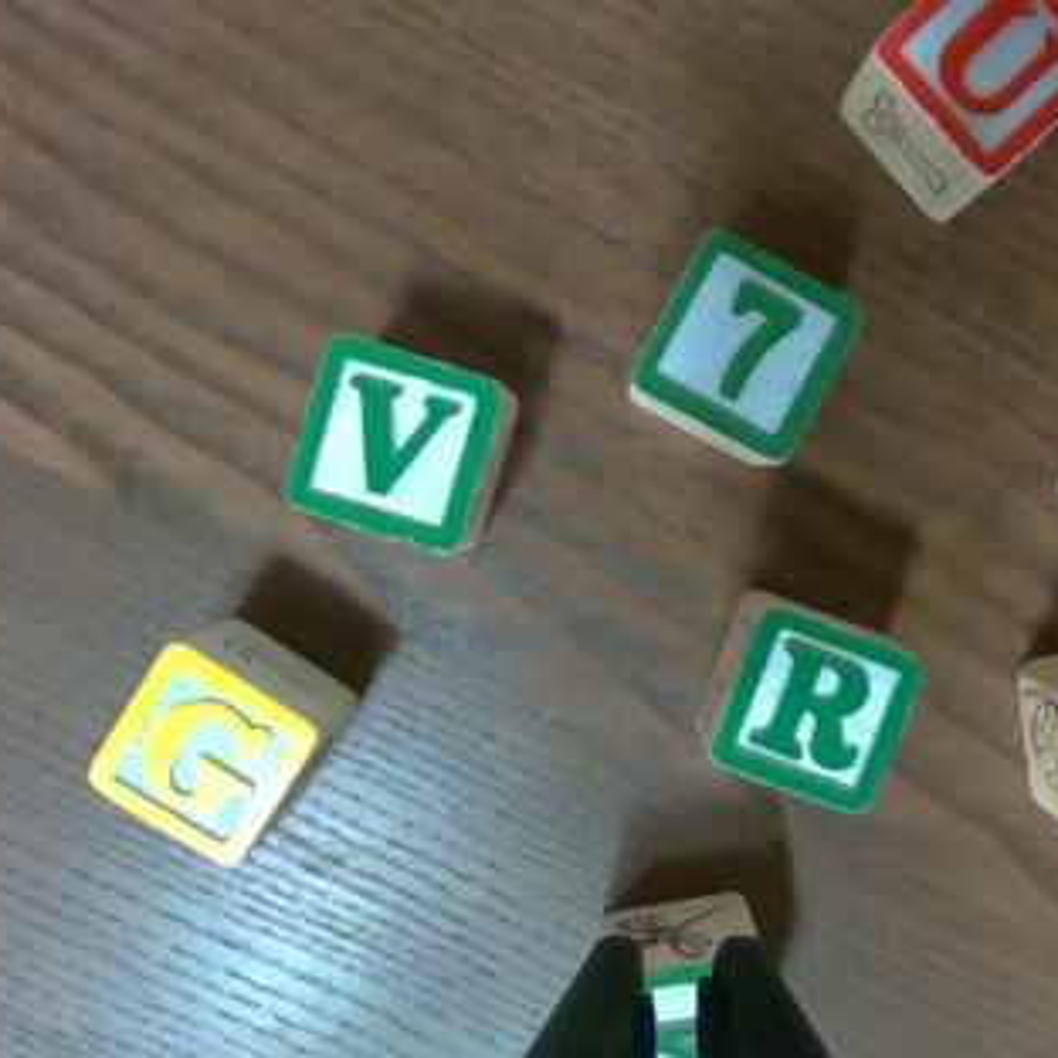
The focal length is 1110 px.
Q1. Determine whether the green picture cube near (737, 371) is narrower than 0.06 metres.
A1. Yes

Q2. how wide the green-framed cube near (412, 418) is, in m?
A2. About 0.032 metres

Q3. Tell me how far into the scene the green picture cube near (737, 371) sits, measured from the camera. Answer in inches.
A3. About 7.2 inches

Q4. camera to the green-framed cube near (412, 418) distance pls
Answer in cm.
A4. About 18.2 centimetres

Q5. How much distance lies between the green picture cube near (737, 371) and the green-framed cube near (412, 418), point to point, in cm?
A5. About 5.4 centimetres

